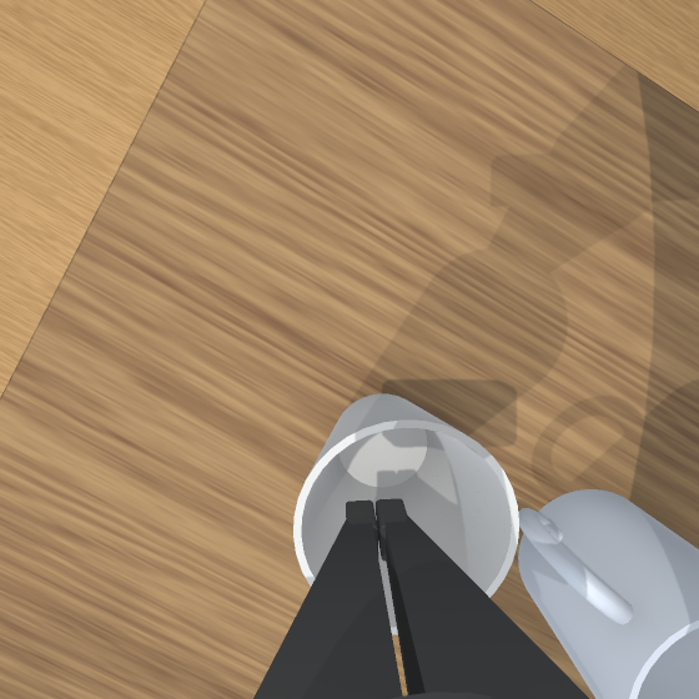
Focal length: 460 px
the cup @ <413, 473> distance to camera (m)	0.273
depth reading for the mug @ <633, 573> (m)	0.205
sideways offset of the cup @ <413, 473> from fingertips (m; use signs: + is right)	0.032
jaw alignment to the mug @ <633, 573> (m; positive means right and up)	[0.119, -0.046]
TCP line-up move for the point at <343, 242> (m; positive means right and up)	[-0.009, 0.105]
